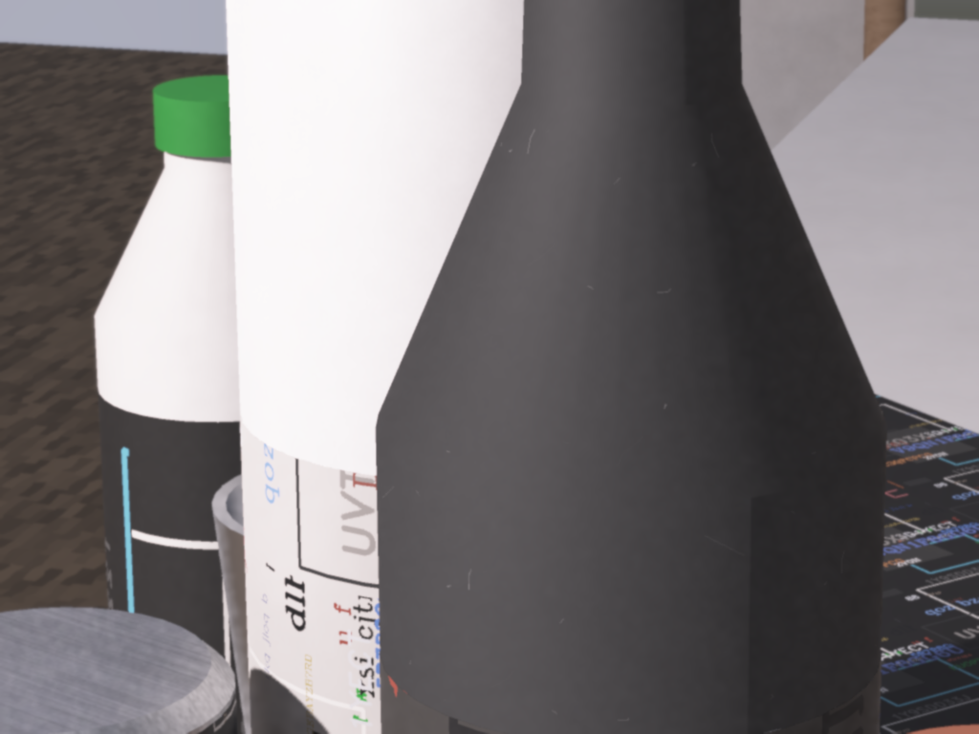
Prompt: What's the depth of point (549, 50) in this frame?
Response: 0.448m

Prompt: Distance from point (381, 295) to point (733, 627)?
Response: 0.116m

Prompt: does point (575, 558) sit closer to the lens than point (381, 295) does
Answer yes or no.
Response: yes

